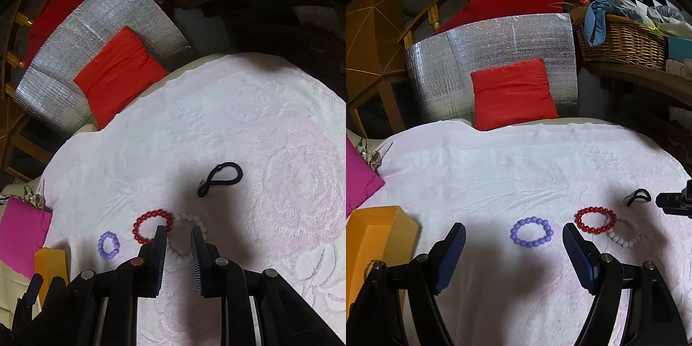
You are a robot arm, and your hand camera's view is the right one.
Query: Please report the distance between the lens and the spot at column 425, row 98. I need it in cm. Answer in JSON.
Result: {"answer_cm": 86.1}
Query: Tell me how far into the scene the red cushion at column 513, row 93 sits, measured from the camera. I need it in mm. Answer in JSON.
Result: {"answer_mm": 738}
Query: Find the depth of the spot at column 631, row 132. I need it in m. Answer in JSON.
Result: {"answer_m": 0.469}
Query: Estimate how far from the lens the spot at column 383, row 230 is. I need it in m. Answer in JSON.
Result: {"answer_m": 0.245}
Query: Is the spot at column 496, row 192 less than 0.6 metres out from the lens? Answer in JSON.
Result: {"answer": true}
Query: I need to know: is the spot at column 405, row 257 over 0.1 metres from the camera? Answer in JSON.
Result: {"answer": true}
